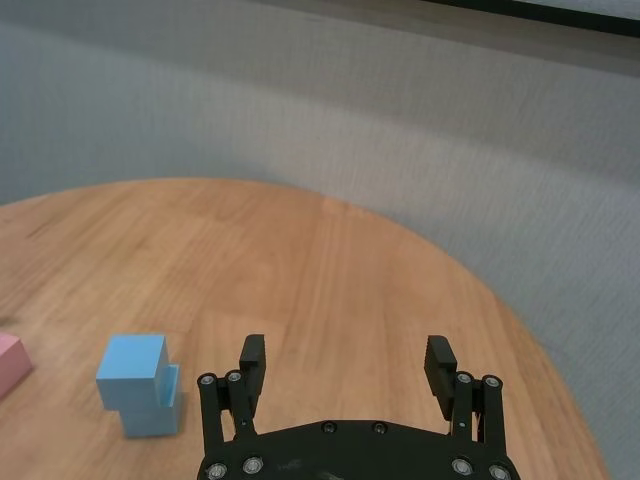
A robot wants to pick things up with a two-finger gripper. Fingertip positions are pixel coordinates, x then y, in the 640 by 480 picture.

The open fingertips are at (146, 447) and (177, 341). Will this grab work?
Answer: Yes

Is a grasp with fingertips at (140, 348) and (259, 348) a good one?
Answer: No

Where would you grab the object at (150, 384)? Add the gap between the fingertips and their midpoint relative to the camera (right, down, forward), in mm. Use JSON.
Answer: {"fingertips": [[92, 389], [194, 386]], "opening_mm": 58, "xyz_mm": [-106, 88, 236]}

